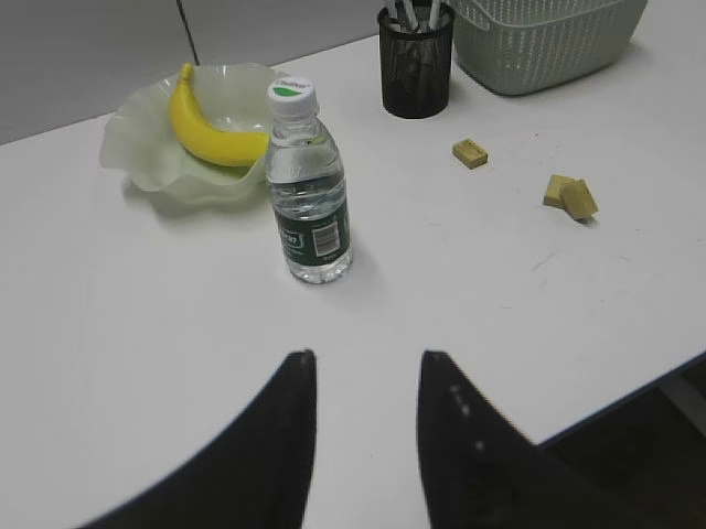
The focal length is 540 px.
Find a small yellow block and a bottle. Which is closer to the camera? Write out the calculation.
Small yellow block: pixel (467, 149), depth ≈ 55.0 cm
Bottle: pixel (305, 165), depth ≈ 37.3 cm
Depths: 37.3 < 55.0
Closer to the camera: bottle
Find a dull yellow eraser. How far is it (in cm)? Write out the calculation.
Pixel: (553, 197)
Edges: (553, 206), (564, 176)
Size in the image = √((564 − 553)² + (206 − 176)²) = 32 px
Actual size ≈ 3.0 cm
Depth = focal length × actual size ÷ size in the image = 540 × 3.0 ÷ 32 = 50.6 cm
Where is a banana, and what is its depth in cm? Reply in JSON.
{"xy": [234, 149], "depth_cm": 53.2}
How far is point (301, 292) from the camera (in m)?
0.451
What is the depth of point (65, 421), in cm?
38.6
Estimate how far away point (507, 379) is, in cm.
38.3
